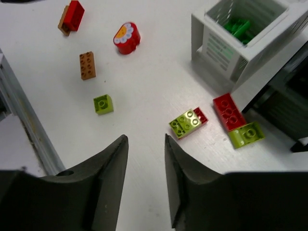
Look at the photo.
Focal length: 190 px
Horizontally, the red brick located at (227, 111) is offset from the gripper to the right.
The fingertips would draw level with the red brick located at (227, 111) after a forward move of 14cm.
